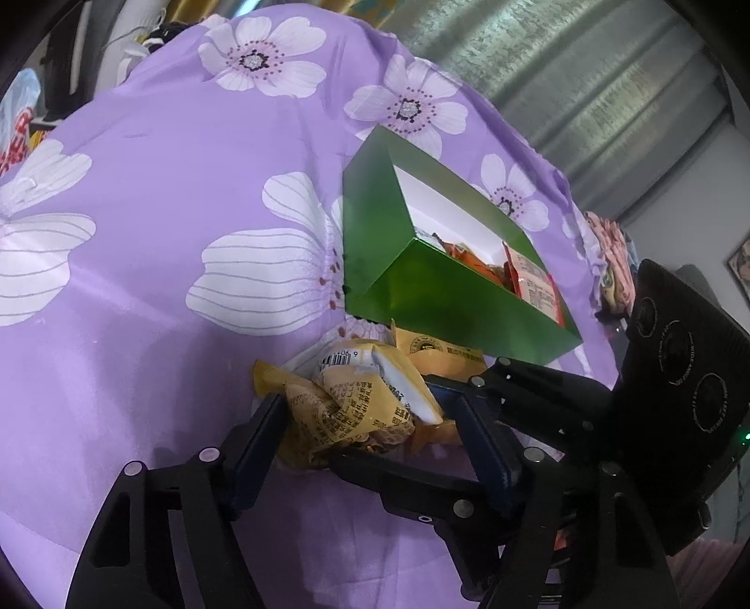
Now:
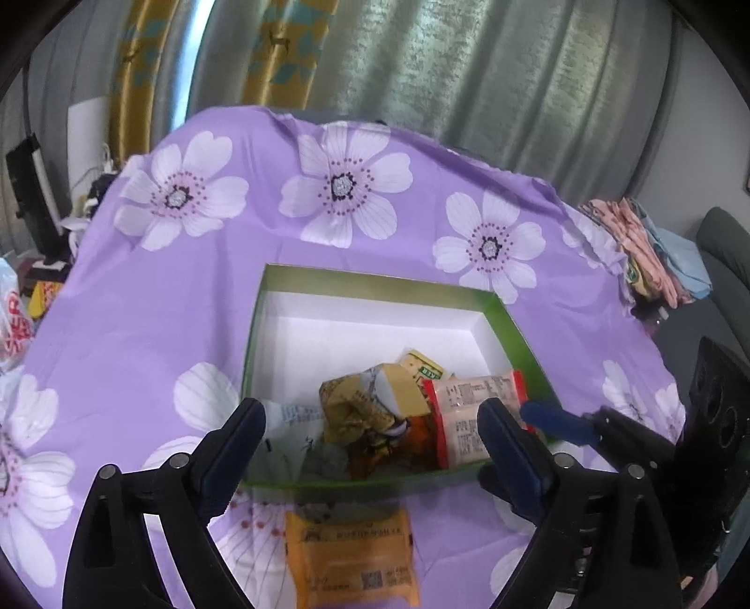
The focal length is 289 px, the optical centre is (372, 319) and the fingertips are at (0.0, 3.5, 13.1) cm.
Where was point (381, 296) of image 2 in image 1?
[438, 188]
